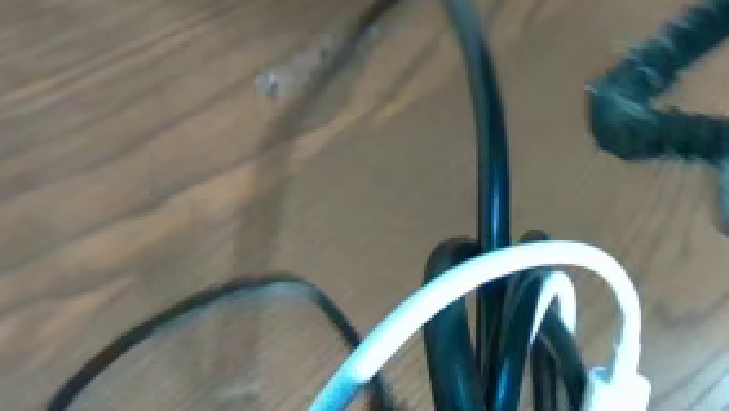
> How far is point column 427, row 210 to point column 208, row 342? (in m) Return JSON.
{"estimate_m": 0.134}
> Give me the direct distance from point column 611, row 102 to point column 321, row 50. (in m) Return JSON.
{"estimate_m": 0.268}
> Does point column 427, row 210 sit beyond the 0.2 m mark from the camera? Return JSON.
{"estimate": true}
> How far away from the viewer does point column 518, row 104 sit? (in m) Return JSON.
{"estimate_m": 0.493}
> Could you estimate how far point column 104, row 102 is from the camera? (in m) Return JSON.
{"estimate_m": 0.371}
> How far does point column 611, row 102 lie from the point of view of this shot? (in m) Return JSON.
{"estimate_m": 0.185}
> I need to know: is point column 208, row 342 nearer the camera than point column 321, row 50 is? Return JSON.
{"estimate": true}
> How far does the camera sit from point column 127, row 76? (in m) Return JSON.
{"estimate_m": 0.379}
